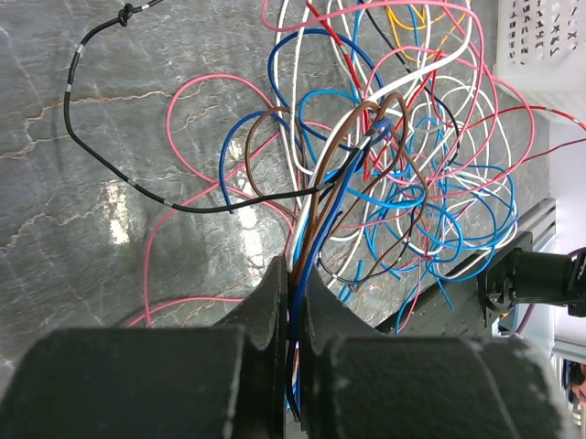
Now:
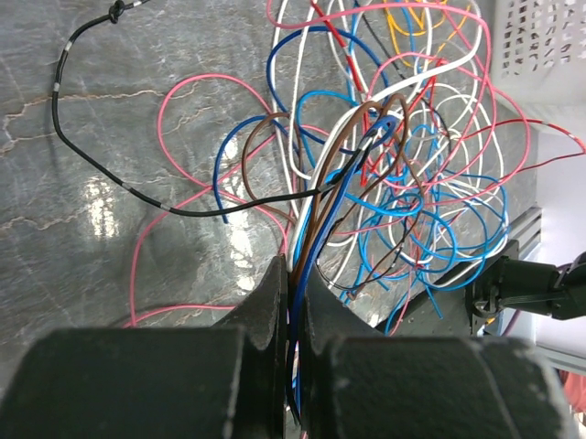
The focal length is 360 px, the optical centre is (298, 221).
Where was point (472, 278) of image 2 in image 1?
[482, 269]
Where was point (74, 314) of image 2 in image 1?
[94, 305]
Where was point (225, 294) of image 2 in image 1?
[236, 286]
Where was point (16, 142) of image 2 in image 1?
[36, 143]
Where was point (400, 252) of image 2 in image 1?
[408, 243]
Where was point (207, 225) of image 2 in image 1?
[216, 219]
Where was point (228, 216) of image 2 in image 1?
[236, 211]
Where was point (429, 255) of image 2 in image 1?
[439, 246]
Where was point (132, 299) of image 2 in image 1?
[145, 293]
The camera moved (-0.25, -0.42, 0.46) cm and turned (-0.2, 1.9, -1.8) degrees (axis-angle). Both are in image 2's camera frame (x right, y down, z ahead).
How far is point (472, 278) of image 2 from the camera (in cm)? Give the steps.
Same point in image 1: (482, 269)
Lens distortion: small
Corrected for the turn = (482, 269) rotated by (0.2, -1.9, 1.8) degrees = (466, 272)
Disparity in x = 466 - 472 = -6 px, too small to triangulate
Estimated depth ≈ 38.4 cm
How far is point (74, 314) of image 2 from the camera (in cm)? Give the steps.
Same point in image 1: (94, 305)
Lens distortion: small
Corrected for the turn = (94, 305) rotated by (0.2, -1.9, 1.8) degrees = (75, 299)
Disparity in y = 299 - 314 = -15 px
Pixels from centre = 299 - 221 = 78 px
Depth = (focal length · move down - pixels from centre · move ahead) / disparity = (360 · (-0.42) - 78 · 0.46) / (-15) = (-151.2 - 35.88) / (-15) = -187.08 / (-15) = 12.5 cm
